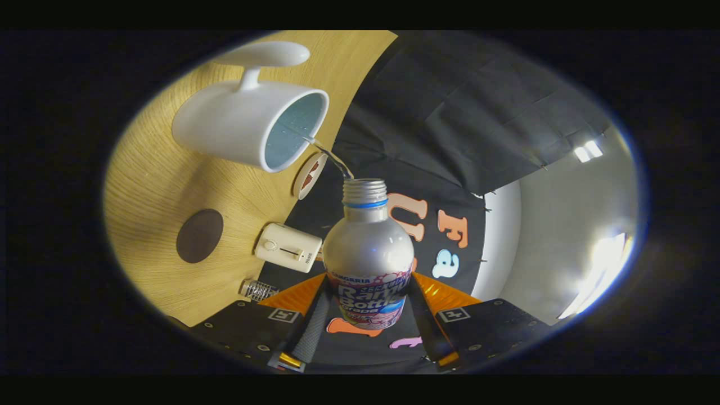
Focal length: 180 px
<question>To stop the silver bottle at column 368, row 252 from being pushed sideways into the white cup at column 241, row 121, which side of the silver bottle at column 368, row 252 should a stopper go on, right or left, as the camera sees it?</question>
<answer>Left.</answer>
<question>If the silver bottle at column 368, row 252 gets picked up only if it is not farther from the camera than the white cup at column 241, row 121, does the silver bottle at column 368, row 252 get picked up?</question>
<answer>No.</answer>
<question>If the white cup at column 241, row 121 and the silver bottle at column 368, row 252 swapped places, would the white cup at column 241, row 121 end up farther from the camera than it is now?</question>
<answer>Yes.</answer>
